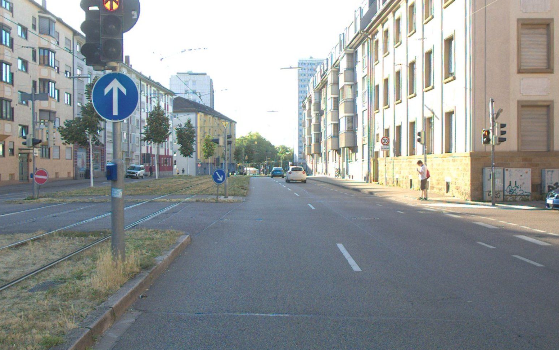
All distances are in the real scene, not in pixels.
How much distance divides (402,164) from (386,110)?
583cm

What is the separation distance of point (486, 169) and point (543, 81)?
14.8 ft

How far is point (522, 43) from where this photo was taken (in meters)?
25.5

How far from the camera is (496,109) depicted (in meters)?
25.3

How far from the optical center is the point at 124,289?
21.9ft

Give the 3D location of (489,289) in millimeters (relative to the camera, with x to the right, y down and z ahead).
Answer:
(2676, 1392, 7456)

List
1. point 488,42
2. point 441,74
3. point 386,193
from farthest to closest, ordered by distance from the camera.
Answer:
point 386,193, point 441,74, point 488,42

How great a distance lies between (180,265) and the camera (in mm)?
8791

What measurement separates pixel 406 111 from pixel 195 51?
16.9 metres

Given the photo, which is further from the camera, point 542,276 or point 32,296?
point 542,276

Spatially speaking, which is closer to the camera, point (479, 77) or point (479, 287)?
point (479, 287)

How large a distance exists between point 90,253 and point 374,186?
1232 inches

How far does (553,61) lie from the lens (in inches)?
997

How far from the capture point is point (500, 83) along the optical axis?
2527 centimetres

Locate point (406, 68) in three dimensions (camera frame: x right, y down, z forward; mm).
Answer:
(7792, -6200, 35546)

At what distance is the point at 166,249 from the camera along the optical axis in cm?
957

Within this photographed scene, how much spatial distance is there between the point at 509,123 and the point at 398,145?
1330cm

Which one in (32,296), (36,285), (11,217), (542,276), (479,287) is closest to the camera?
(32,296)

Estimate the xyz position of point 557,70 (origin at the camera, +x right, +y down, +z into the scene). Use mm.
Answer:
(12065, -4335, 25353)

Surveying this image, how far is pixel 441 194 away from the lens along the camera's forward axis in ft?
93.9

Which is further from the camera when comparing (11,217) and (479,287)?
(11,217)

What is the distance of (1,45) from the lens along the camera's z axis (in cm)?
4485

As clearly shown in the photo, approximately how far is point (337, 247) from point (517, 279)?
3.61m
